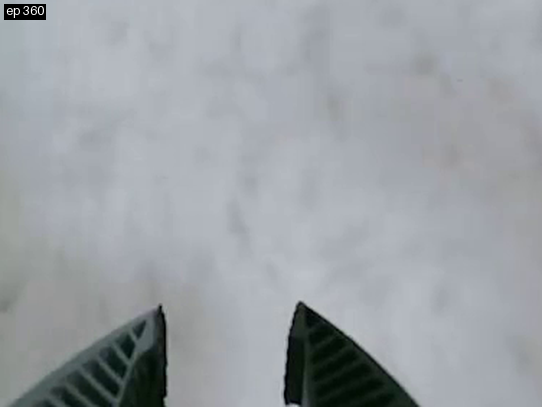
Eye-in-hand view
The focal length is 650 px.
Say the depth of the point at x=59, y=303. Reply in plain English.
That's 0.158m.
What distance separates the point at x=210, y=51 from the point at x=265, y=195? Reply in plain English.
approx 0.039m
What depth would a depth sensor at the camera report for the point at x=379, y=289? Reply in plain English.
Looks like 0.151m.
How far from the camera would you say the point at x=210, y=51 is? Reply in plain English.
It's roughly 0.163m from the lens.
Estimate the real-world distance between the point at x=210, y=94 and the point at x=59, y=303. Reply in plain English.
Straight line: 0.064m.
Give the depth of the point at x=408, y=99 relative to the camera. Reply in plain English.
Close to 0.156m.
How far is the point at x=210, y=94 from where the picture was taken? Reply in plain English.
0.162m from the camera.
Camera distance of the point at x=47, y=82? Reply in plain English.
I'd say 0.167m.
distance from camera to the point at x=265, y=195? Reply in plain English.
That's 0.157m.
